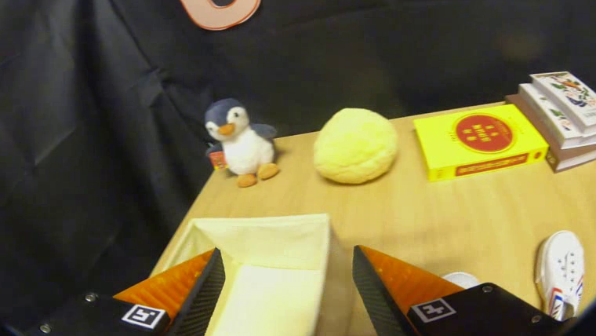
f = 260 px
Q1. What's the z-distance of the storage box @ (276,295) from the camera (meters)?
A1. It's 0.352m away.

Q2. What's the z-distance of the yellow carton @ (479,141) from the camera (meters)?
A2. It's 0.395m away.

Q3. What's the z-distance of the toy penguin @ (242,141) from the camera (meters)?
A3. It's 0.564m away.

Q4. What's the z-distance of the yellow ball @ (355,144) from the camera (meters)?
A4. It's 0.429m away.

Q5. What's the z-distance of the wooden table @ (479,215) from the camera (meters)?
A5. It's 0.326m away.

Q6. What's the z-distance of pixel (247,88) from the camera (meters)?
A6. It's 0.795m away.

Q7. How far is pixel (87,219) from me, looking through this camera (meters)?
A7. 0.623m.

